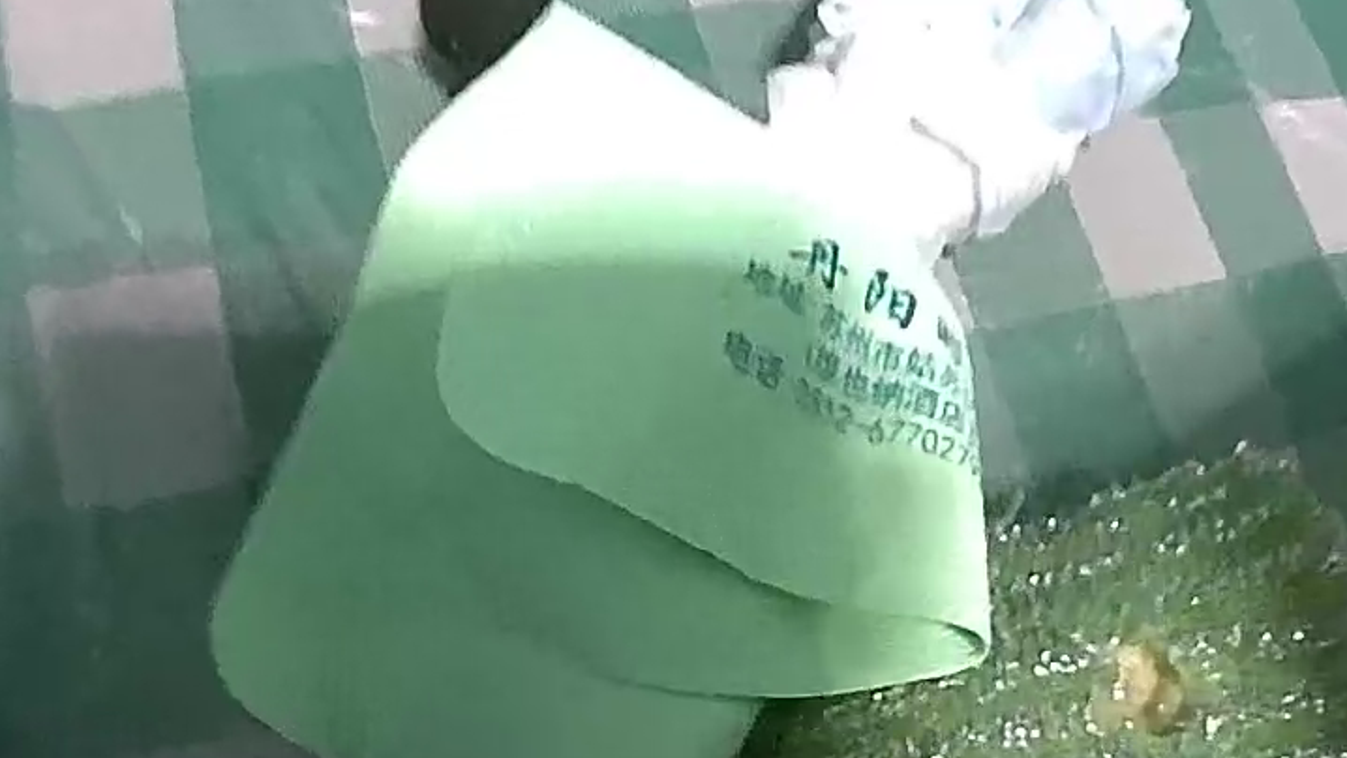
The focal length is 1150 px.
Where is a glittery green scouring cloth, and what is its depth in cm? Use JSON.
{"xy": [1164, 745], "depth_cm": 10.9}
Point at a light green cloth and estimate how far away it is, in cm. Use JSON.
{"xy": [631, 456], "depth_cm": 11.7}
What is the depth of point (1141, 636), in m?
0.116
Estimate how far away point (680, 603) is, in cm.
12.0
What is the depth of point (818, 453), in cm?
11.9
